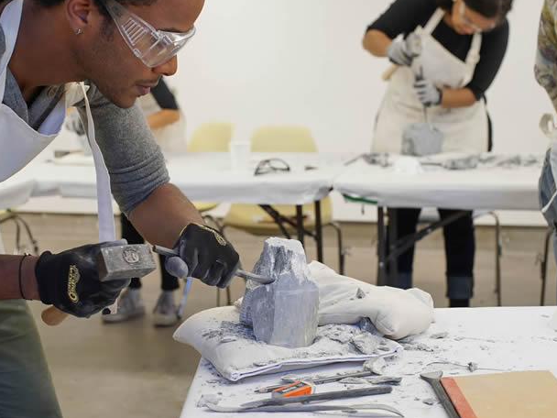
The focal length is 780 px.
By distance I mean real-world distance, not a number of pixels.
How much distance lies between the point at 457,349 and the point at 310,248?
3.45 metres

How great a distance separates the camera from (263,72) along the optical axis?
561 cm

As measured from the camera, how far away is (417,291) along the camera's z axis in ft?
5.20

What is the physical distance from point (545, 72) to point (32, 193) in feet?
6.57

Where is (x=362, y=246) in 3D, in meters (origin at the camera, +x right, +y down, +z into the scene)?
(0.57, 0.25, 5.38)

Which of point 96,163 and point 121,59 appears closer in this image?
point 121,59

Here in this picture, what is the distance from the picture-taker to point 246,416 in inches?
45.5

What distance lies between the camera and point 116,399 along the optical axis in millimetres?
3007

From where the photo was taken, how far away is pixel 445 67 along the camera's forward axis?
367 centimetres

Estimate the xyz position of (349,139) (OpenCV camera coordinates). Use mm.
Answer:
(503, -494, 5612)

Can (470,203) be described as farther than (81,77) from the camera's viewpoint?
Yes

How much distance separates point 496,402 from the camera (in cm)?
114

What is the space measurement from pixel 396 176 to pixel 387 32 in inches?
39.2

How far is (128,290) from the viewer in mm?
3813

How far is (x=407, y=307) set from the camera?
1.42m

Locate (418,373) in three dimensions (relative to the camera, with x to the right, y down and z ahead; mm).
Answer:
(228, 269, 1305)

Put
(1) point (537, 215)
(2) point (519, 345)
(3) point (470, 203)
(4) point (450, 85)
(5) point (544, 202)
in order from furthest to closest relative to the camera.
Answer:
1. (1) point (537, 215)
2. (4) point (450, 85)
3. (3) point (470, 203)
4. (5) point (544, 202)
5. (2) point (519, 345)

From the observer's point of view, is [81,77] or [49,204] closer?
[81,77]

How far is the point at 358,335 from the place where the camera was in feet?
4.64

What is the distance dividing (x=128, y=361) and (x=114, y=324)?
19.4 inches

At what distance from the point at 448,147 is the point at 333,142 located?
6.33ft

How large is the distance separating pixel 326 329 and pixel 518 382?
37 cm

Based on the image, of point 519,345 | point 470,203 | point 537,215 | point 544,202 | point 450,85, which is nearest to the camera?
point 519,345
